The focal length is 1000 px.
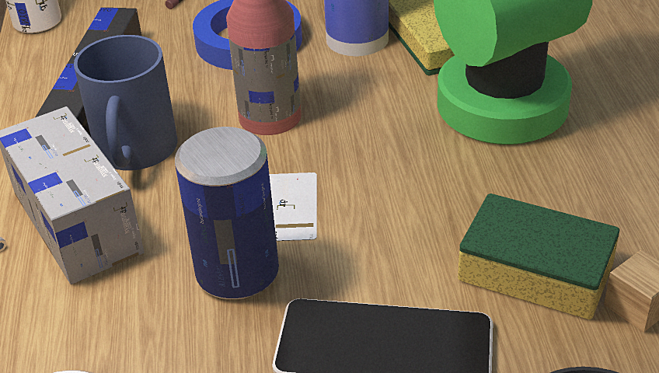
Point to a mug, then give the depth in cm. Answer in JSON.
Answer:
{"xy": [127, 100], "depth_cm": 84.9}

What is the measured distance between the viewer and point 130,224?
788 millimetres

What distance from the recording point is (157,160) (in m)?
0.900

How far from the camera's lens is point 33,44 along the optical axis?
1069mm

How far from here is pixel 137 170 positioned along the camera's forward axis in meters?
0.896

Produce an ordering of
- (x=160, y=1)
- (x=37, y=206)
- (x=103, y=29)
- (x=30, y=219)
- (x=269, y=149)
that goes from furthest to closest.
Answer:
(x=160, y=1) → (x=103, y=29) → (x=269, y=149) → (x=30, y=219) → (x=37, y=206)

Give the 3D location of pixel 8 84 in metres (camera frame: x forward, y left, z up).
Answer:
(1.012, 0.324, 0.103)

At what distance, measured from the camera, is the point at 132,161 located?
89.0 centimetres

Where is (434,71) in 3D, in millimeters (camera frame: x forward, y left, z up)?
(989, -103, 113)

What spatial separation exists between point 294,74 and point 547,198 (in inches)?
9.86

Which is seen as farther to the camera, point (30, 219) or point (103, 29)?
point (103, 29)

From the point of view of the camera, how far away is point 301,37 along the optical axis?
1045 mm

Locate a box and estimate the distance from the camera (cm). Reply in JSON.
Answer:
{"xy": [71, 194], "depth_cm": 76.5}

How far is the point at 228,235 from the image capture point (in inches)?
28.39

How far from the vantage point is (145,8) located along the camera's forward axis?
1.117 metres

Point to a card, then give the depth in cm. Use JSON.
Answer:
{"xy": [294, 206], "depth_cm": 84.8}

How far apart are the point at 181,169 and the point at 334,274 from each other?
0.158 meters

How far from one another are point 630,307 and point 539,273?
69mm

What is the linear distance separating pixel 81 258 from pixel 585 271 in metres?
0.382

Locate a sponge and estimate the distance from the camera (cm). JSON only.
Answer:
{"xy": [538, 255], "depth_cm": 73.8}

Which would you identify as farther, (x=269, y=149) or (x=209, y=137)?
(x=269, y=149)
